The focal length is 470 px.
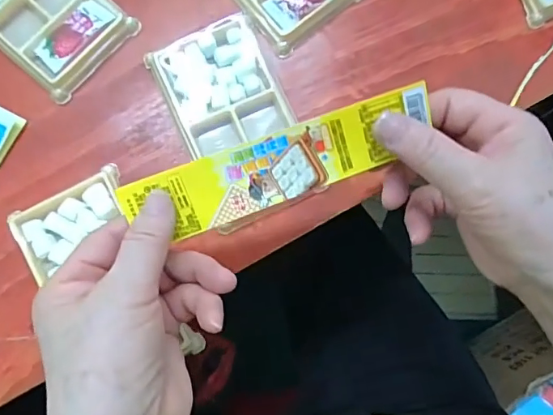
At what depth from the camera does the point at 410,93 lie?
24.5 centimetres

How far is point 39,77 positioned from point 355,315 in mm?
348

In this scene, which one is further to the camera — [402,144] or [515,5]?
[515,5]

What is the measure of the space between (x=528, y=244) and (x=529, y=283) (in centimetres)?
2.7

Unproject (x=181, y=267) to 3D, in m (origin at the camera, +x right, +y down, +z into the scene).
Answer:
(-0.052, 0.033, 0.258)

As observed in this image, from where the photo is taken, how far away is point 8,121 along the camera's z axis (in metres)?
0.320

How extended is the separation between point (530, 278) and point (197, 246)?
199 mm

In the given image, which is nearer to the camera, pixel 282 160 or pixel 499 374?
pixel 282 160

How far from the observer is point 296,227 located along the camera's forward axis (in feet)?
1.063

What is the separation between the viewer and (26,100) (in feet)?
1.093

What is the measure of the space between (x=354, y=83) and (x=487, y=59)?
10.0cm

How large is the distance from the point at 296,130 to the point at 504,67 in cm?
19.3

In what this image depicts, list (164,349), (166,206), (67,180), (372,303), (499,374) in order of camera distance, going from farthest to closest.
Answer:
(499,374) → (372,303) → (67,180) → (166,206) → (164,349)

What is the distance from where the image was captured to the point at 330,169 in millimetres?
257

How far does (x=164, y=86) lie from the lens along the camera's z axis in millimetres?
326

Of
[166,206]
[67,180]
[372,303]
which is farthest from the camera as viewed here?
[372,303]

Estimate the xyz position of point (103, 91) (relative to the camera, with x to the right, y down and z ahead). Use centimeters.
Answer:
(-12.4, -8.3, 33.6)

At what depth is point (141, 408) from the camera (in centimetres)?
19.3

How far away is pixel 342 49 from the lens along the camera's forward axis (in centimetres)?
34.2

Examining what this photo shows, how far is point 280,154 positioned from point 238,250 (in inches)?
3.61

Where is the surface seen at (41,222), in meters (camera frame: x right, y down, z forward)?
(-0.153, 0.010, 0.308)

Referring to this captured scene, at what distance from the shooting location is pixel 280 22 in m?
0.334

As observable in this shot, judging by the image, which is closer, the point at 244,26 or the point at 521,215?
the point at 521,215
